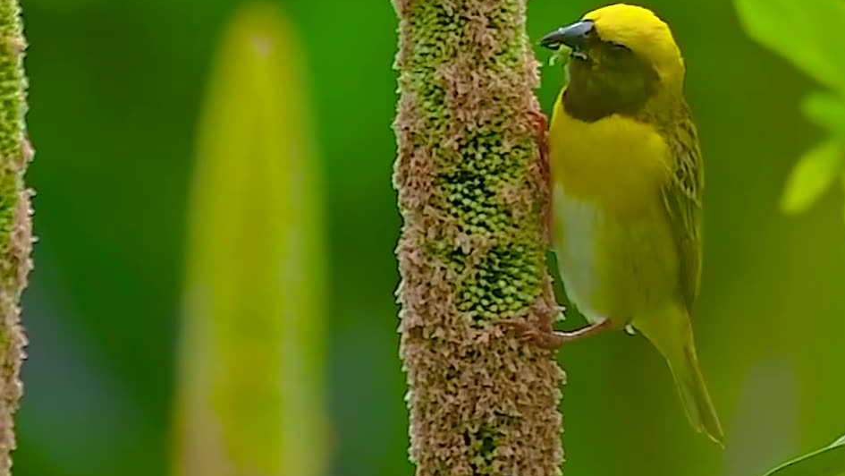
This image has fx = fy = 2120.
Query: Work out how far the yellow bird at [629, 191] is from the camera's viewpoint. Reply in plain English.
Result: 0.73 m, roughly.
Query: What does the yellow bird at [629, 191] measure across? Reply in plain English.
Result: It's about 0.05 m across.
Query: Estimate the physical length of the yellow bird at [629, 191] from the picture. Reply in plain English.
Result: Estimated 0.15 m.
